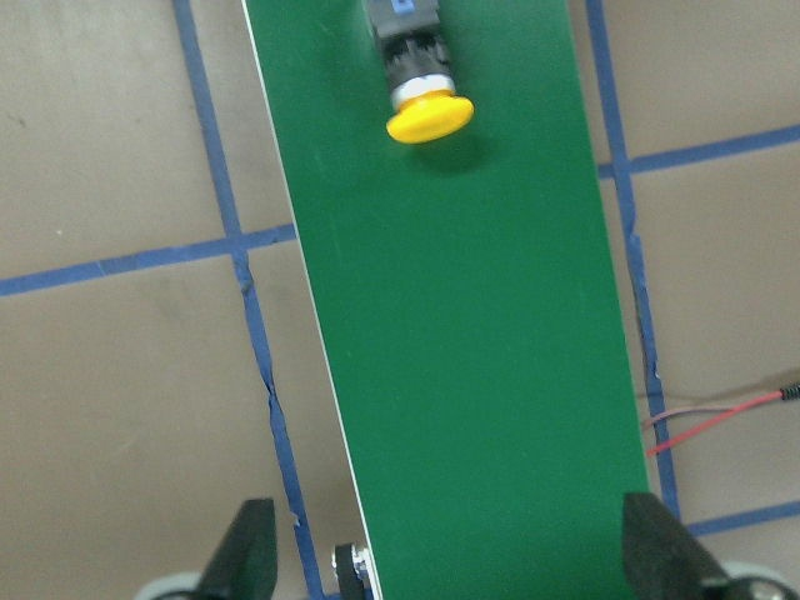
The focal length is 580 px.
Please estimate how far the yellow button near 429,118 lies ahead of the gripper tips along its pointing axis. 0.096 meters
